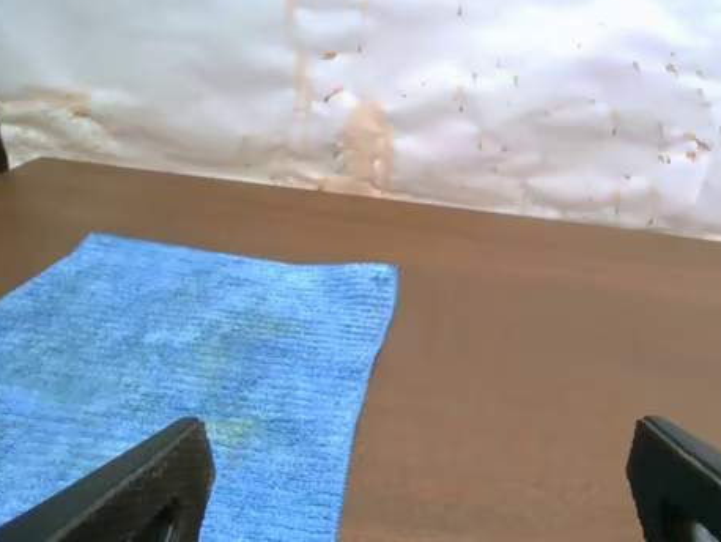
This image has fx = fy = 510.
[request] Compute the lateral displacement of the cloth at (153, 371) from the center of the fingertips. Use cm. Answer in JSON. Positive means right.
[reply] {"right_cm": -18.2}
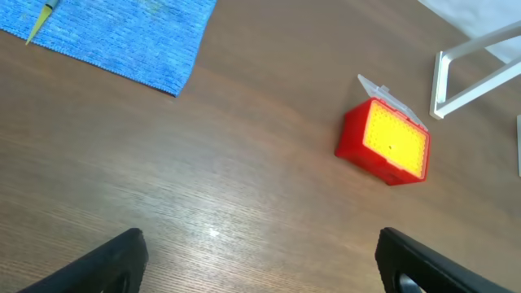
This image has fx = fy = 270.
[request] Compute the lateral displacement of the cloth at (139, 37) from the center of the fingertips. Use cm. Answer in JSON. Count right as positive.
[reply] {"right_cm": -16.4}
